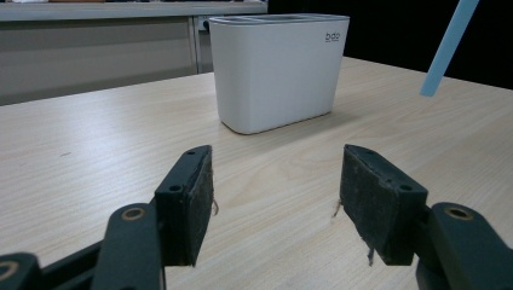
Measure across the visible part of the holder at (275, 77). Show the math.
True size ~ 14.1 cm
Opposite edges: (214, 76), (339, 71)
Apparent size = sqrt((339 - 214)**2 + (76 - 71)**2) = 125 px
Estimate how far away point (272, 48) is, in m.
0.24
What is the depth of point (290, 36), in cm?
24.6
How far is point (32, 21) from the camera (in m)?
1.15
